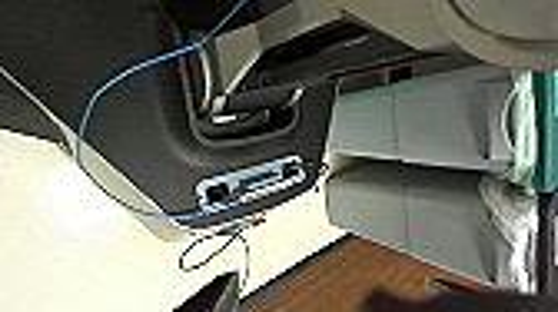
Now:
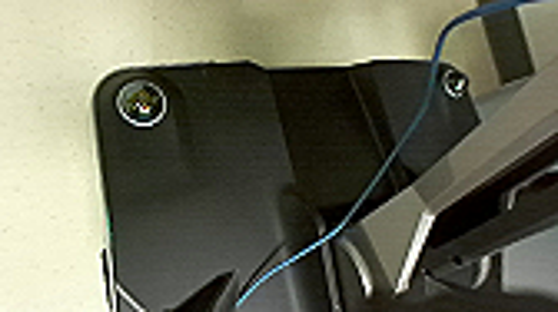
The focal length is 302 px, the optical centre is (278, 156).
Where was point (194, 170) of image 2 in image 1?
out of view
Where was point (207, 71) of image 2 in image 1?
out of view
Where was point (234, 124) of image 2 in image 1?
out of view
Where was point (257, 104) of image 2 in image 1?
out of view
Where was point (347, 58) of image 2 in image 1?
out of view
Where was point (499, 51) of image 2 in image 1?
out of view
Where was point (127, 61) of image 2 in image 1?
out of view
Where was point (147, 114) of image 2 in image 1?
out of view
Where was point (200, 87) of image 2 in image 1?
out of view
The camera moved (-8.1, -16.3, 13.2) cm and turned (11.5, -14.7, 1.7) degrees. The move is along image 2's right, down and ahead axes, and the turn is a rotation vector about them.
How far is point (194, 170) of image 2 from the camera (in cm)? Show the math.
Same point in image 1: out of view, so can't triangulate
Depth ≈ 36.4 cm
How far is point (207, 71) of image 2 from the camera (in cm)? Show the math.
Same point in image 1: out of view, so can't triangulate
Depth ≈ 40.0 cm
